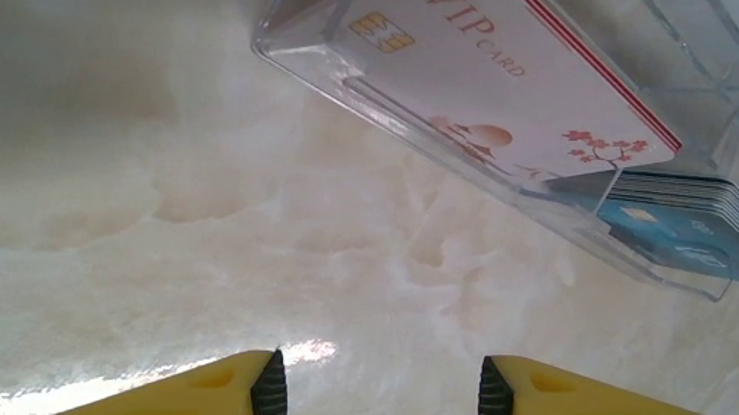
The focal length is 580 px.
| lateral correction for the white VIP card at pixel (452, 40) | Right |
| the white VIP card vert. offset from the gripper's centerline, wrist cam | Up: 4.6 centimetres |
| depth at the white VIP card | 11.2 centimetres |
